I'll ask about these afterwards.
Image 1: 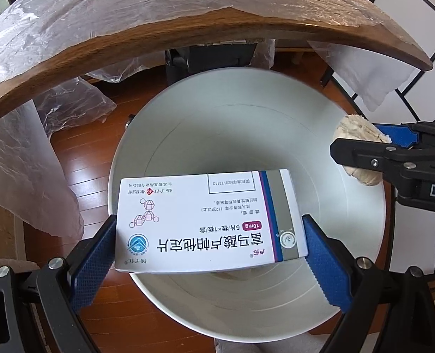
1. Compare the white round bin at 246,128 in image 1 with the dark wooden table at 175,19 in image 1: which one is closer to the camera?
the dark wooden table
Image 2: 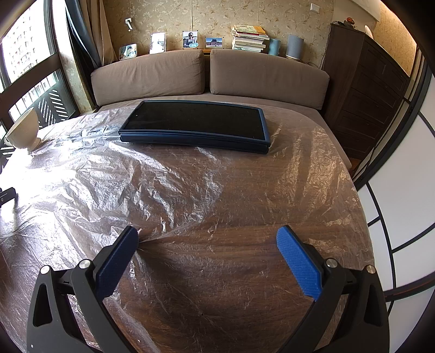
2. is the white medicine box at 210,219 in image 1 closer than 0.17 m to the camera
yes
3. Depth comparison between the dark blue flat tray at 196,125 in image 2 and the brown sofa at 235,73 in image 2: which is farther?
the brown sofa
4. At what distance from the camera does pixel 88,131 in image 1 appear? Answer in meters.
about 0.957 m
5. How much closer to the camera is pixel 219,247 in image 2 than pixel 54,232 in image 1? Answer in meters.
0.282 m
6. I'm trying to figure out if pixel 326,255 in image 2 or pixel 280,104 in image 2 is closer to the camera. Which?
pixel 326,255 in image 2
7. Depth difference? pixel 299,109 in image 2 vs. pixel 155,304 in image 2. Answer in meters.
about 0.957 m
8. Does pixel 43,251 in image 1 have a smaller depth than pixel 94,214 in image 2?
no
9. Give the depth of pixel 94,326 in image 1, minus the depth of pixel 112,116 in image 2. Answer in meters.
0.421 m
